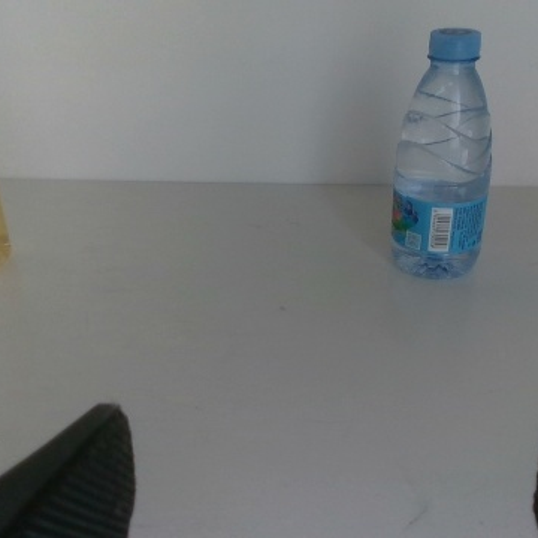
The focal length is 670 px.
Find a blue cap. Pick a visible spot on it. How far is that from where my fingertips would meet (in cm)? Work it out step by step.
Where the fingertips would meet: pixel (340, 448), depth ≈ 11.9 cm
Blue cap: pixel (455, 44), depth ≈ 41.5 cm
Ahead = object depth - fingertip depth = 41.5 - 11.9 = 29.6 cm
Right of the fingertips ≈ 8.7 cm
Down from the fingertips ≈ -16.9 cm
Distance = √(ahead² + right² + down²) = √(29.6² + 8.7² + (-16.9)²) = 35.2 cm
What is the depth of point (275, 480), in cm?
32.1
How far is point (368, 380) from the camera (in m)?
0.389
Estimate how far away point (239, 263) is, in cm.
50.9
